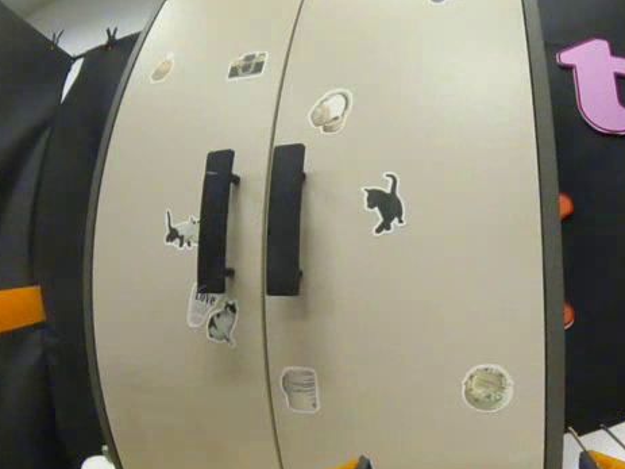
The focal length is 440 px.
Q: Find the distance between the shoe cabinet at <331, 233> and the camera. (Unit: centimeters)
A: About 39.7 centimetres.
Q: Determine the distance from the point at <375, 237> to the point at <362, 77>. (Unit: centimeters)
A: About 18.7 centimetres.
Q: What's the z-distance of the point at <319, 246> from the camera (centimeters)?
A: About 40.0 centimetres.
Q: Depth reading at the point at <529, 143> (centimeters)?
A: About 34.5 centimetres.
Q: 20 centimetres: is the point at <358, 298> farther than that from the camera?
A: Yep.
Q: Work out how far the point at <406, 118> is from the camera's viewpoint. (Unit: centimeters)
A: About 39.0 centimetres.
Q: Distance of the point at <362, 77> from the lens (centimeters)?
A: About 41.5 centimetres.
Q: How far is the point at <336, 354> from me, looking through this camera (centimeters)?
A: About 38.0 centimetres.
